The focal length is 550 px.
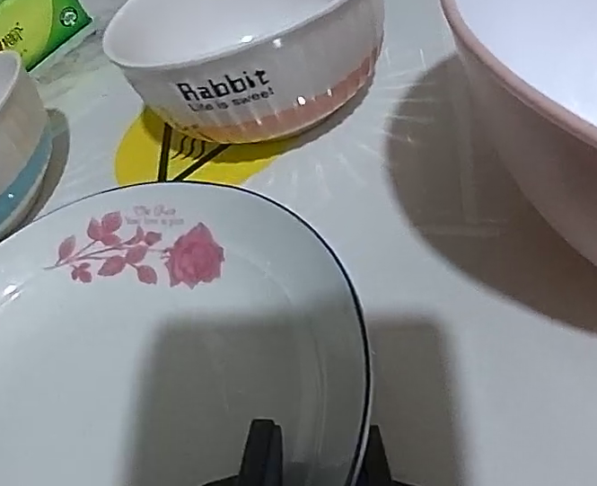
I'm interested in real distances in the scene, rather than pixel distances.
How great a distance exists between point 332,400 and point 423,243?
0.231 feet

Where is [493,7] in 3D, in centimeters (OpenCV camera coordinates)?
(5.2, -6.5, 13.3)

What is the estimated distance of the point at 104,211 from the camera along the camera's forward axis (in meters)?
0.190

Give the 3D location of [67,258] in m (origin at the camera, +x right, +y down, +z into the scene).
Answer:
(-0.085, 0.004, 0.190)

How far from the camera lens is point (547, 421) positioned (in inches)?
5.05

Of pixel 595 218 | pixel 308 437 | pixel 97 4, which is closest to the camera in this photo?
pixel 595 218

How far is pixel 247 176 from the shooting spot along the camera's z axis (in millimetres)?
219

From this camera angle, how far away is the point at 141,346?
0.170 metres

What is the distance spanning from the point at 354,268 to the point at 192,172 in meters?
0.092

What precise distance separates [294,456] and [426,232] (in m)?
0.086

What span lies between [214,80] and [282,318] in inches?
3.17

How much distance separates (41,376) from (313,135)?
5.50 inches

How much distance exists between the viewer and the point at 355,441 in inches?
4.20

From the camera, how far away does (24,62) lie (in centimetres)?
36.8

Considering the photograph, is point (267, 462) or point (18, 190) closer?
point (267, 462)

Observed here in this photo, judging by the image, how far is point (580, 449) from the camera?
12.1cm

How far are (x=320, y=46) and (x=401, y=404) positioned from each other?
0.375 ft

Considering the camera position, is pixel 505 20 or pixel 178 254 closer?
pixel 505 20

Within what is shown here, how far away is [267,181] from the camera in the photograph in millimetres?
213

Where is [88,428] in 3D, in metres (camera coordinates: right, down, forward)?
(-0.066, 0.056, 0.156)

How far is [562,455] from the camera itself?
4.78 inches

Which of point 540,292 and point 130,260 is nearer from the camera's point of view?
point 540,292

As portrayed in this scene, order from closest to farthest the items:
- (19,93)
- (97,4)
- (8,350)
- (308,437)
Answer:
(308,437) → (8,350) → (19,93) → (97,4)
